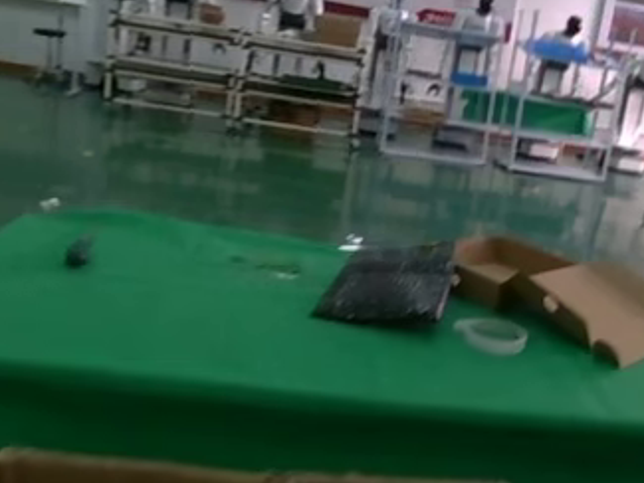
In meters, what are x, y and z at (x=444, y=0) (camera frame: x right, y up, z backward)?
(1.270, 2.493, -7.920)

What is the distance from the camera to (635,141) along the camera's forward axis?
7717 mm

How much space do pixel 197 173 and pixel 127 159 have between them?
1.627 feet

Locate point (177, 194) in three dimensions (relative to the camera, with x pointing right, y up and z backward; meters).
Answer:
(-0.871, 0.288, -4.960)

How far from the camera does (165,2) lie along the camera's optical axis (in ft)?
23.989

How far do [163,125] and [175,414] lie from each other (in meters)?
6.312

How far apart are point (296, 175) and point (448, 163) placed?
6.052 feet

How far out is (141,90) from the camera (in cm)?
756.9

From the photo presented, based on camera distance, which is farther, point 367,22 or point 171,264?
point 367,22

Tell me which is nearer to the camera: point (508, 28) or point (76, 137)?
point (76, 137)

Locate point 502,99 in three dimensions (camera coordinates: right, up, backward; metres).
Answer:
(1.708, 1.345, -7.213)

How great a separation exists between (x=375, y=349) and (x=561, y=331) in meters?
0.311

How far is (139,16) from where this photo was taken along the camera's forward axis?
23.454 ft

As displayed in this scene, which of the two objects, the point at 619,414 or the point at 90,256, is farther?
the point at 90,256

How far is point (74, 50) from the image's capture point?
7.560 meters

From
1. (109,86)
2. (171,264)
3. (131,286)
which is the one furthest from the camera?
(109,86)

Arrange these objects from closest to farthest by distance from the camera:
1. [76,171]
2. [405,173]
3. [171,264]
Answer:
[171,264] < [76,171] < [405,173]

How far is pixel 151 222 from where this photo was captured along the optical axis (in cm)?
138.5

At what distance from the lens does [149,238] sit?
1304 millimetres

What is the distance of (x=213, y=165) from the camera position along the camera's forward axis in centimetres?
583.8

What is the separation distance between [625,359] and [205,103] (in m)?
6.869

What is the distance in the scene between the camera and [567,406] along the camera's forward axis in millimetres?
883

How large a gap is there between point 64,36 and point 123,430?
23.721 ft
